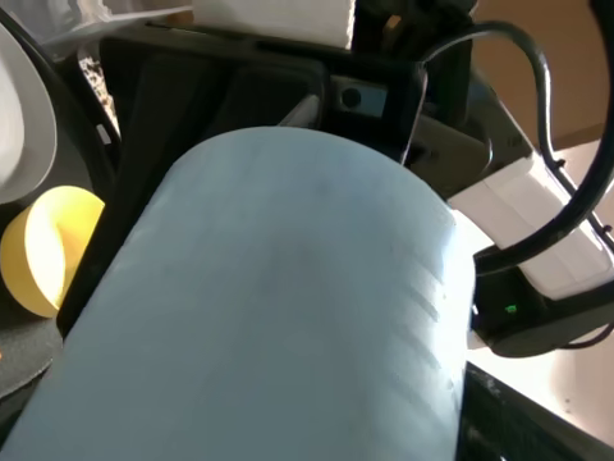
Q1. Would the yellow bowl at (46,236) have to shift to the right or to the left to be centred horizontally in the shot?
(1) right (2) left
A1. 1

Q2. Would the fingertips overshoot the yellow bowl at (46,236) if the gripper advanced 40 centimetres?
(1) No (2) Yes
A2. 2

